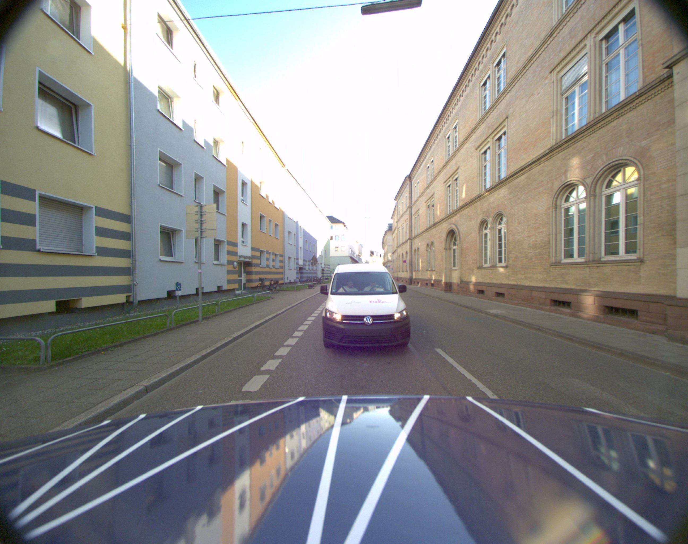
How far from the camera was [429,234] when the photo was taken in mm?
23951

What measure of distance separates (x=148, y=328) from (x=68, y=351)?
140 cm

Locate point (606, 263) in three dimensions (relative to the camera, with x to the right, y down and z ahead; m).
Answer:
(7.62, -0.32, 7.05)

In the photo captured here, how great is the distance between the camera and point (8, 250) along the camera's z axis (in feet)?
16.3

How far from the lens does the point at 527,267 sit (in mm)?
10041

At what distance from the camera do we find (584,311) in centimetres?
742

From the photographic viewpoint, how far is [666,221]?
552cm

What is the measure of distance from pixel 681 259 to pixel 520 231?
5724 mm

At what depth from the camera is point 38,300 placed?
5468 mm

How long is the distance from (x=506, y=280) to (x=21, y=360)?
15.1 meters

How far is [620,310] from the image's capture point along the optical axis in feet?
20.9

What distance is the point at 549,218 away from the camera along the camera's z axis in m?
8.92

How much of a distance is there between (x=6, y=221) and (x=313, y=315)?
773 centimetres

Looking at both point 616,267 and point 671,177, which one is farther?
point 616,267

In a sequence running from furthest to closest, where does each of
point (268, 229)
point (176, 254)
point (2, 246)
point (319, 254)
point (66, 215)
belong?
point (319, 254) > point (268, 229) > point (176, 254) > point (66, 215) > point (2, 246)

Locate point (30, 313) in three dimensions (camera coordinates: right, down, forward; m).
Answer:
(-6.95, 0.85, 5.33)

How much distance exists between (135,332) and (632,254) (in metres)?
13.1

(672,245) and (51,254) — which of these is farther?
(51,254)

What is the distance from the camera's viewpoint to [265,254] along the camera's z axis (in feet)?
63.8

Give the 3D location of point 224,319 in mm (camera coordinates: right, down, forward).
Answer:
(-4167, 1549, 8356)

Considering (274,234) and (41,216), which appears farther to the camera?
(274,234)

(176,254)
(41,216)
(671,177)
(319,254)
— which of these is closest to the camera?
(671,177)

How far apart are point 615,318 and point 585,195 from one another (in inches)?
150
